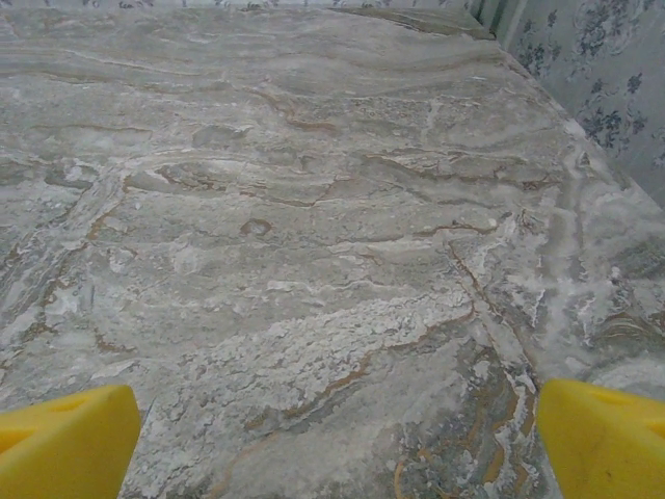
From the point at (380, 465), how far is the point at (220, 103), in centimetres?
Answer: 22.4
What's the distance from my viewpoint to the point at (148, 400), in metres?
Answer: 0.144
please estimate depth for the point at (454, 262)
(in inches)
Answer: 7.5
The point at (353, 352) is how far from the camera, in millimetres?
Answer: 160
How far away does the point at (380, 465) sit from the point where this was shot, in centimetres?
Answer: 13.5
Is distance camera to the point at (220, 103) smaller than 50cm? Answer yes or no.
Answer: Yes.
